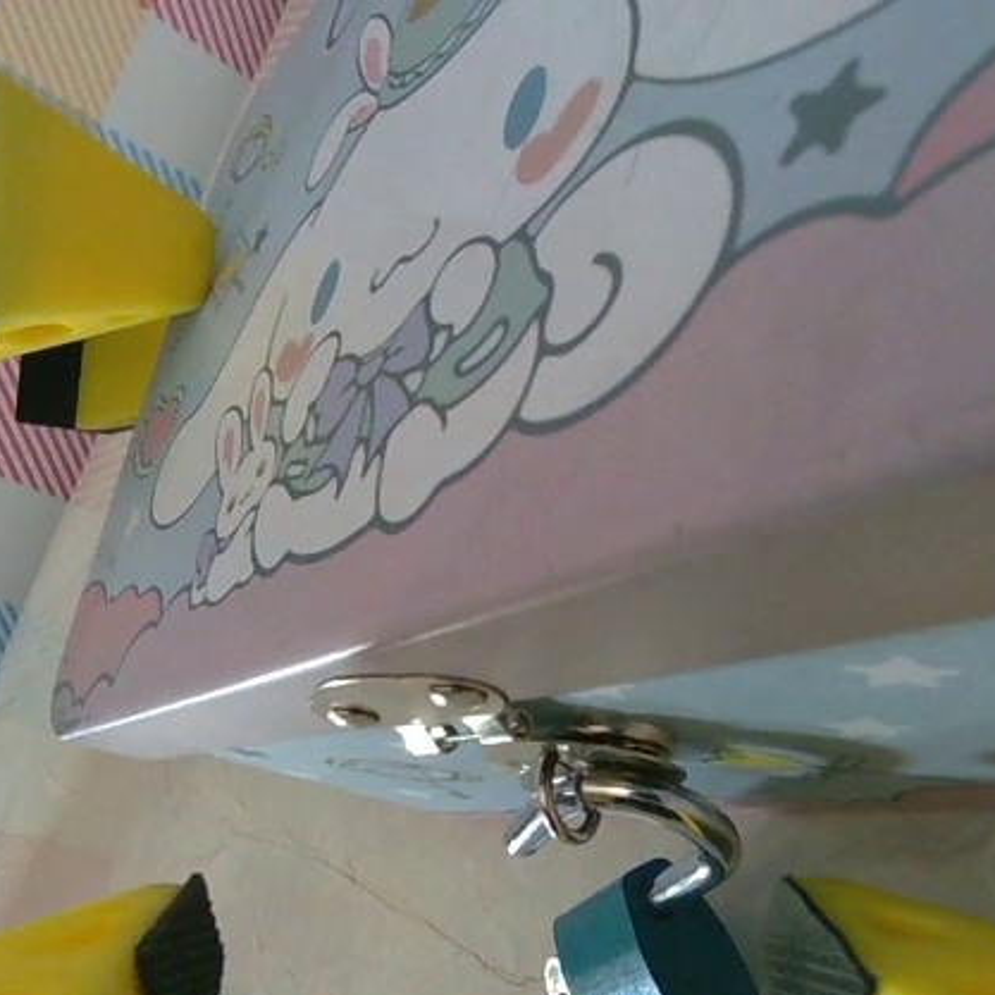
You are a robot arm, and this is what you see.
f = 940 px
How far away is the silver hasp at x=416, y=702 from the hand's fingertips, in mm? I'd put it at 27mm.
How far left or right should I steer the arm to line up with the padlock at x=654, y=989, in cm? Close to 2cm to the right.
